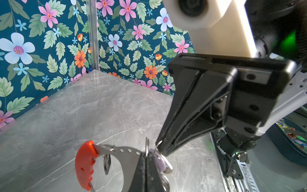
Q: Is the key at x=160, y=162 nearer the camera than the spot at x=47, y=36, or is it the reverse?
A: Should be the key at x=160, y=162.
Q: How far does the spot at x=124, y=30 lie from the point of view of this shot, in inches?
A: Maybe 22.8 inches.
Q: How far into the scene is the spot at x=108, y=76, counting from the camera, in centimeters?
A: 65.5 centimeters or so.
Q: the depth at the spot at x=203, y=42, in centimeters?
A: The spot at x=203, y=42 sits about 10.3 centimeters away.
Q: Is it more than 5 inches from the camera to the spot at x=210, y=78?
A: No.
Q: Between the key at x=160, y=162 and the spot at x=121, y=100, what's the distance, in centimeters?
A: They're about 45.9 centimeters apart.
